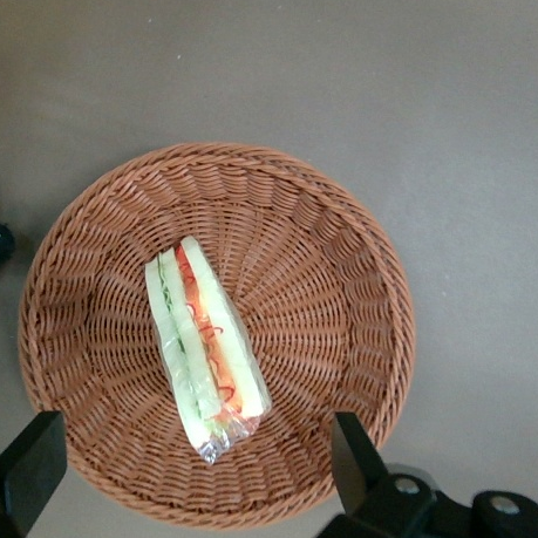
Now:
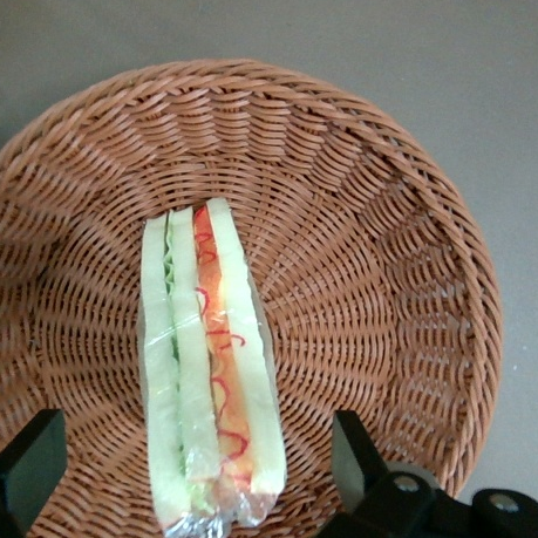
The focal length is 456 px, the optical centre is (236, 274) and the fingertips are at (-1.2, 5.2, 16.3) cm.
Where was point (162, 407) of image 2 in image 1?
[180, 382]
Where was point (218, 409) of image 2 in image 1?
[215, 376]
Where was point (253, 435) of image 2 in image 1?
[237, 384]
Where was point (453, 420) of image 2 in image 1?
[386, 371]
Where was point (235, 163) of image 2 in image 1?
[194, 206]
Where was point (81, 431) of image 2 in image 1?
[143, 419]
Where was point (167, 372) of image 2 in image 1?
[178, 360]
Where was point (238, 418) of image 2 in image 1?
[225, 377]
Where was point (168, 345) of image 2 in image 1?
[176, 344]
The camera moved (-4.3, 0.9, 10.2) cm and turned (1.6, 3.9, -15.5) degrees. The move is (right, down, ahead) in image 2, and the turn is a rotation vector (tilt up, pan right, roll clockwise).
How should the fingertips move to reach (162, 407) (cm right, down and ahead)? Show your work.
Same point in image 1: (180, 382)
Lens distortion: small
Without the rotation = (180, 382) rotated by (-1.6, -3.9, 15.5) degrees = (119, 373)
Disparity in x = 119 − 162 = -43 px
Pixels from centre = 119 − 236 = -117 px
Depth = (focal length × move right − pixels from centre × move ahead) / disparity = (456 × (-4.3) − (-117) × 10.2) / (-43) = (-1960.8 − (-1193.4)) / (-43) = -767.4 / (-43) = 17.8 cm
Right of the camera = (x − centre x) × depth / focal length = (162 − 236) × 17.8 / 456 = -2.9 cm
Down from the camera = (y − centre y) × depth / focal length = (407 − 274) × 17.8 / 456 = 5.2 cm
Offset = (right, down, depth) − fingertips = (-2.9, 5.2, 17.8) − (-1.2, 5.2, 16.3) = (-1.7, 0.0, 1.5) cm
Between the fingers? no
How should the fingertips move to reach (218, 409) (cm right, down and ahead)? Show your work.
Same point in image 1: (215, 376)
Lens distortion: small
Without the rotation = (215, 376) rotated by (-1.6, -3.9, 15.5) degrees = (155, 376)
Disparity in x = 155 − 218 = -63 px
Pixels from centre = 155 − 236 = -81 px
Depth = (focal length × move right − pixels from centre × move ahead) / disparity = (456 × (-4.3) − (-81) × 10.2) / (-63) = (-1960.8 − (-826.2)) / (-63) = -1134.6 / (-63) = 18.0 cm
Right of the camera = (x − centre x) × depth / focal length = (218 − 236) × 18.0 / 456 = -0.7 cm
Down from the camera = (y − centre y) × depth / focal length = (409 − 274) × 18.0 / 456 = 5.3 cm
Offset = (right, down, depth) − fingertips = (-0.7, 5.3, 18.0) − (-1.2, 5.2, 16.3) = (0.5, 0.1, 1.7) cm
Between the fingers? no
